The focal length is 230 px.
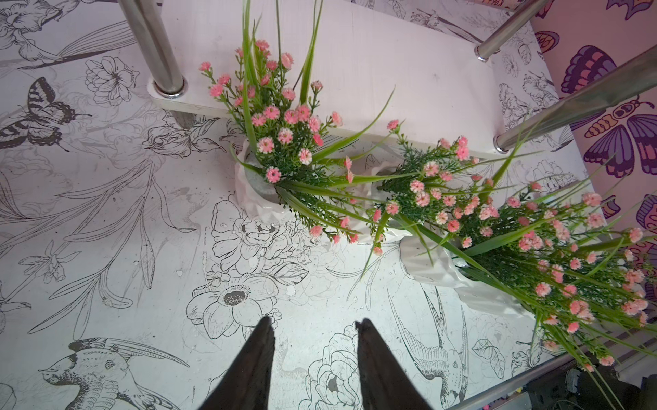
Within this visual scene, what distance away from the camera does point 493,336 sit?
35.4cm

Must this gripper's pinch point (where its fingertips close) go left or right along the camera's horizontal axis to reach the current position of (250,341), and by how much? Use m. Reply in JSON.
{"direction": "left", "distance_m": 0.023}

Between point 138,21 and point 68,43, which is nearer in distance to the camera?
point 138,21

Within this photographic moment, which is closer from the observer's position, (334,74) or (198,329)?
(198,329)

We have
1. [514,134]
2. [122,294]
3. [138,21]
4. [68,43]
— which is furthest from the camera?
[514,134]

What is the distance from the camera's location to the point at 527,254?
217mm

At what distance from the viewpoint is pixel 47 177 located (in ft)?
0.79

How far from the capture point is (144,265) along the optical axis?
0.25 meters

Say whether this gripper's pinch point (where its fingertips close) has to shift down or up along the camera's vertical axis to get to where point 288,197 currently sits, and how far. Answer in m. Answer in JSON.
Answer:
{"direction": "up", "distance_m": 0.052}

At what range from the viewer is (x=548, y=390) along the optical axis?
0.35 meters

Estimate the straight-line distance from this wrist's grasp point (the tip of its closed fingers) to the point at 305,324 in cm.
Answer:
20.7

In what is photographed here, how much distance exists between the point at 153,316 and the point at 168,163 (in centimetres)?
16.0

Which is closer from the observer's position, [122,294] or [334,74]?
[122,294]

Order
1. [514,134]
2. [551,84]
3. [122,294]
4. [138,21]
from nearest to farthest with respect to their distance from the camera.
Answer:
[138,21]
[122,294]
[514,134]
[551,84]

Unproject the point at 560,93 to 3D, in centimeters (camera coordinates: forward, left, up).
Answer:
(56.5, -59.7, 24.7)

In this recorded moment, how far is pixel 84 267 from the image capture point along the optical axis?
0.23 metres

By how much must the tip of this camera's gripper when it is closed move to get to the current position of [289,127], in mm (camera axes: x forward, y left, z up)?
(70, 21, 99)

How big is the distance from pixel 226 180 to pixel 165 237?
0.09 meters

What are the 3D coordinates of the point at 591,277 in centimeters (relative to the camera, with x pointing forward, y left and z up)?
(21.1, -25.0, -6.6)

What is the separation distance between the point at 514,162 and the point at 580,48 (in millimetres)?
342

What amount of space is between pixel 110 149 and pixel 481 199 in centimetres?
39.9

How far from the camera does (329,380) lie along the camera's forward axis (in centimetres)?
27.4

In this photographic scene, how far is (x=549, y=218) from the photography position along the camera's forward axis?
0.18 meters

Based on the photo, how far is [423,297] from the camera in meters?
0.33

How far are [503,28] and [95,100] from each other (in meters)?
0.57

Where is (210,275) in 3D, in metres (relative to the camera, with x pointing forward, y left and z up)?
(0.264, 0.122, -0.080)

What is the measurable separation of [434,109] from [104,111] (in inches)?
16.78
